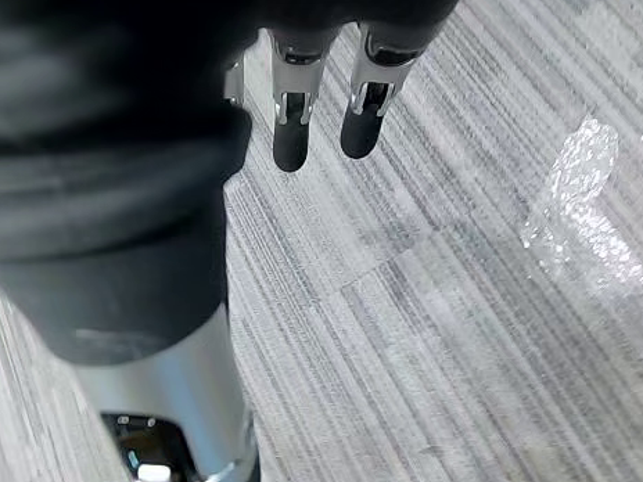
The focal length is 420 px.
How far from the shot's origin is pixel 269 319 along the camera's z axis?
686 millimetres

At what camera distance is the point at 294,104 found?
149 millimetres

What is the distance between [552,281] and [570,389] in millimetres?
122

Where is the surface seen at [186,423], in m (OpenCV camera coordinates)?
(-0.026, 0.035, 0.078)

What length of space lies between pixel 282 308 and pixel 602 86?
50.3cm

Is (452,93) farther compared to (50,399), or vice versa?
(50,399)

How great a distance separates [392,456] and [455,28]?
0.582 meters

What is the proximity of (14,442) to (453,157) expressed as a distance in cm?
143.8

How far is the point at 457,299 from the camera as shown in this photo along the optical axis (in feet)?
1.855

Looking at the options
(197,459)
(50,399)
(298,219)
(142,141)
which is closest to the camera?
(142,141)

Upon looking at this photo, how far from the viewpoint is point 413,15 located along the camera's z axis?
0.078 metres

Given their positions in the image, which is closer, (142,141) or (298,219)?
(142,141)

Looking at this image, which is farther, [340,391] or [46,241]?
[340,391]

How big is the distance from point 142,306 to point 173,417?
23 millimetres

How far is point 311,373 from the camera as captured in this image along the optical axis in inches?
25.60

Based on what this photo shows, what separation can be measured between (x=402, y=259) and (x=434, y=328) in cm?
9.7

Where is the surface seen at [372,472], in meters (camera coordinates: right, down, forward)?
(0.068, 0.323, 0.607)

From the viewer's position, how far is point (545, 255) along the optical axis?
0.538 m

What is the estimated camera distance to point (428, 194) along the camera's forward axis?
585 millimetres

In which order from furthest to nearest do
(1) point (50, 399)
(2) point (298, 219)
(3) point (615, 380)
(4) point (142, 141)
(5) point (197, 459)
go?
(1) point (50, 399) → (2) point (298, 219) → (3) point (615, 380) → (5) point (197, 459) → (4) point (142, 141)

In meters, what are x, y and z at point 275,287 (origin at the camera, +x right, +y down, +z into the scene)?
(-0.078, 0.076, 0.681)

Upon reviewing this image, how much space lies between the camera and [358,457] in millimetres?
615

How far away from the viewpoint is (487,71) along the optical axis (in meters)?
0.569
